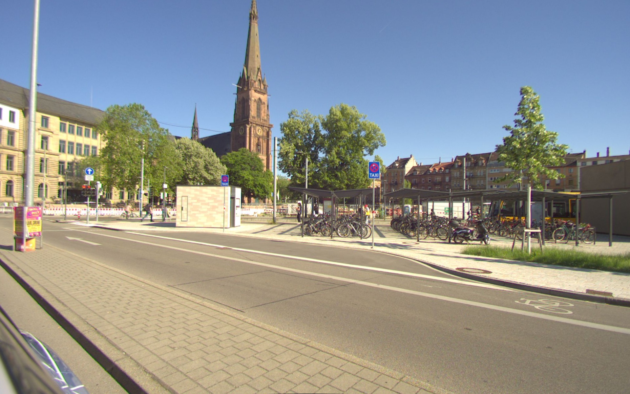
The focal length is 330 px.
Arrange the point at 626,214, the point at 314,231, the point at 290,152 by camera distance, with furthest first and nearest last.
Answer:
the point at 290,152 > the point at 626,214 > the point at 314,231

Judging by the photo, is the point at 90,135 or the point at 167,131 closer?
the point at 167,131

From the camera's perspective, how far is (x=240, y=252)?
1135 centimetres

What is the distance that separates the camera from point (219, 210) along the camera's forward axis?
2210cm

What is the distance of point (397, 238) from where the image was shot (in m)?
17.7

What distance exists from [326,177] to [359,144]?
8.26m

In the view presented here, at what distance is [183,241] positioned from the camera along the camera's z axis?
48.2 ft

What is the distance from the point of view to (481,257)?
11.0 metres

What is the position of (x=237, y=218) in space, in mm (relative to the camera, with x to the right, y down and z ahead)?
(-5367, 1624, 24069)

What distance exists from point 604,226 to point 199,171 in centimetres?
6923

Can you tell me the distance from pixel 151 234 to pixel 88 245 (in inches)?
224

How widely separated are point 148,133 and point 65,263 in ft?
203

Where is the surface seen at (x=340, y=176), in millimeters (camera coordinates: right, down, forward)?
(5574, -3436, 59381)

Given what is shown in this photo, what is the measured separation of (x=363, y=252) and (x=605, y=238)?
1661cm

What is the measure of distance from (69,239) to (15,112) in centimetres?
6755

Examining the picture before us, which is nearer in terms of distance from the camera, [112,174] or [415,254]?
[415,254]

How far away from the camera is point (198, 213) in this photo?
2226 cm

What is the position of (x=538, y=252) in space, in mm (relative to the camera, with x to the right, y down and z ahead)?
(7324, 1772, 10507)

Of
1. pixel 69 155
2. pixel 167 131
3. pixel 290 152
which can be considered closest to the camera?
pixel 290 152

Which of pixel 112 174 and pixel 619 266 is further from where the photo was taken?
pixel 112 174

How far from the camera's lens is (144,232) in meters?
19.2

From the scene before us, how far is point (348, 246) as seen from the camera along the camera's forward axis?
12773 millimetres

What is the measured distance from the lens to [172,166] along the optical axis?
222 feet
